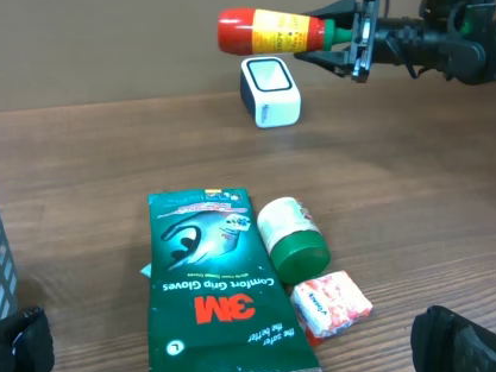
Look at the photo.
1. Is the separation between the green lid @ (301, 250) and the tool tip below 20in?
Yes
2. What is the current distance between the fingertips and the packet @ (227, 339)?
About 26.1cm from the packet @ (227, 339).
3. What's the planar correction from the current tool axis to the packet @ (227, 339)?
Move 0.9cm left and 19.3cm down.
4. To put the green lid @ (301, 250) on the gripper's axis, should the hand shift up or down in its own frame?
Shift down.
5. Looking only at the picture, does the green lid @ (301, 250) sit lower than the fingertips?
No.
